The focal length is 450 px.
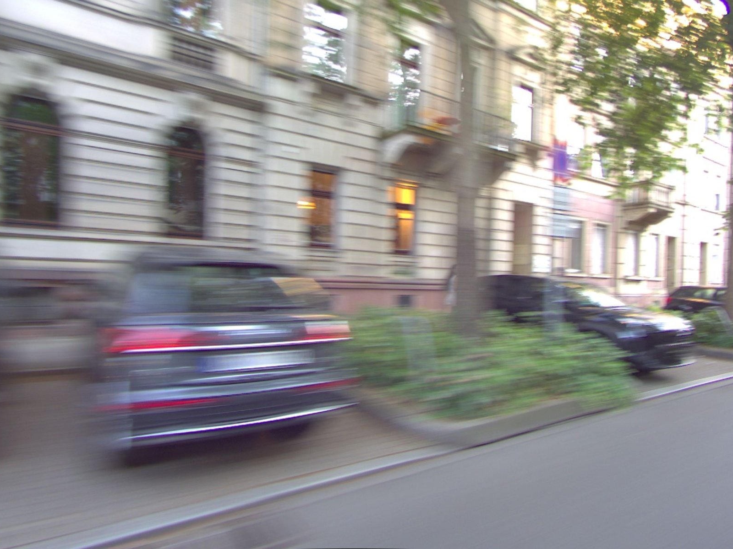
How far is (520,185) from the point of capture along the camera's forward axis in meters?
14.8

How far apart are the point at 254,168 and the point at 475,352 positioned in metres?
6.63

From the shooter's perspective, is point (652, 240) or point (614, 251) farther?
point (652, 240)

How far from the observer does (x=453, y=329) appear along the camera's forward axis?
5365mm

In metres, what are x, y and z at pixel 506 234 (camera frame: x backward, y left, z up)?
(-14.41, -4.43, 1.21)

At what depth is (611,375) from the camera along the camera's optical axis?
233 inches

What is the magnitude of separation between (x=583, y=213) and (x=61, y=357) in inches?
669

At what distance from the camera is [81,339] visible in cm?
764

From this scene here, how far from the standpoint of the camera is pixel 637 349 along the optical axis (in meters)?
6.87

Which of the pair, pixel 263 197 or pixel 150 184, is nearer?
pixel 150 184

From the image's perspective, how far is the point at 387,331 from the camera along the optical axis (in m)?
5.75

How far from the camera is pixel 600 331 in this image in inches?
291

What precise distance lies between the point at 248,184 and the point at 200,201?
3.58 ft

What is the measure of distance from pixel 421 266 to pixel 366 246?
78.3 inches

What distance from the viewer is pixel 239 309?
3.16 m

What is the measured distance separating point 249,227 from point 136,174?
7.72ft

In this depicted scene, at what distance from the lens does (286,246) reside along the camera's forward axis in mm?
10018

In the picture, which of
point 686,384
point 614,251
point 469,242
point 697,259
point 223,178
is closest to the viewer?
point 469,242

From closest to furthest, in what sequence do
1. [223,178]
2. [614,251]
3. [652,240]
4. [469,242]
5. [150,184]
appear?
[469,242], [150,184], [223,178], [614,251], [652,240]

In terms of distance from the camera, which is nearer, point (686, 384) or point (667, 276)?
point (686, 384)

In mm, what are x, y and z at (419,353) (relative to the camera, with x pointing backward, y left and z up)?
(-4958, -577, -833)

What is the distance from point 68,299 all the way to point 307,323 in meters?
6.45

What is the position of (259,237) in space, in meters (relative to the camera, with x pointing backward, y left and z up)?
(-9.83, 2.36, 0.78)
